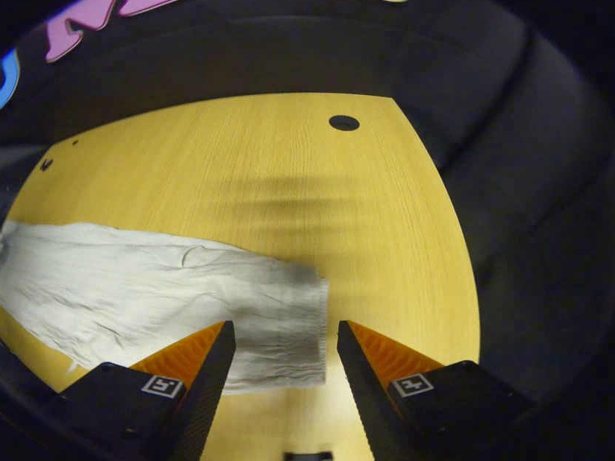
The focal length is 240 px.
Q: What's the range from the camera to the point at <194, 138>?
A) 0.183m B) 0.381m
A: B) 0.381m
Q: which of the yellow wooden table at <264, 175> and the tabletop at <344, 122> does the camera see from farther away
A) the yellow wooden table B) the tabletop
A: B) the tabletop
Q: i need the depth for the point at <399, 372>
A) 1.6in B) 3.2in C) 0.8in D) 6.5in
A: B) 3.2in
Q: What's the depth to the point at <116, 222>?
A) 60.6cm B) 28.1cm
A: B) 28.1cm
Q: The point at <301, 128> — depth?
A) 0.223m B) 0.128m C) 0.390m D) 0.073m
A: C) 0.390m
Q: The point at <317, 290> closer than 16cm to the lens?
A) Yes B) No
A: B) No
